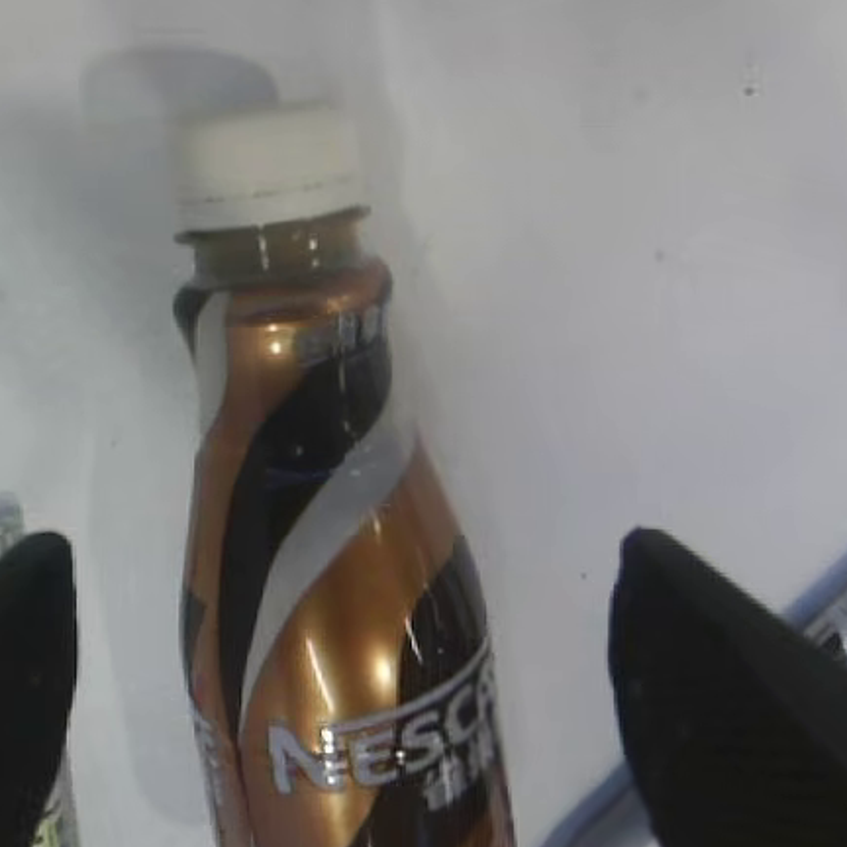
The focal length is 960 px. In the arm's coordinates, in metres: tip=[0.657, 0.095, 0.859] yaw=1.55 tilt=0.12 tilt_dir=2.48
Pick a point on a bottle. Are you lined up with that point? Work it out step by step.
Bottle: at (338, 657)
Going straight down, the gripper lands at: (329, 494)
Offset right in the image ≈ 0.002 m
Offset up in the image ≈ -0.025 m
Image right, in the arm's axes = (cos(yaw), sin(yaw)) = (cos(1.55), sin(1.55)) = (0.021, 1.000)
Image up, in the arm's axes = (-sin(yaw), cos(yaw)) = (-1.000, 0.021)
Move = offset right × image right + offset up × image up = 0.002 × (0.021, 1.000) + (-0.025) × (-1.000, 0.021) = (0.025, 0.001) m
Goal = tip + move = (0.657, 0.095) + (0.025, 0.001) = (0.682, 0.096) m
Length of the move = √(0.025² + 0.001²) = 0.025 m
Lined up (within 0.02 m)? 0.025 ≥ 0.02, so no
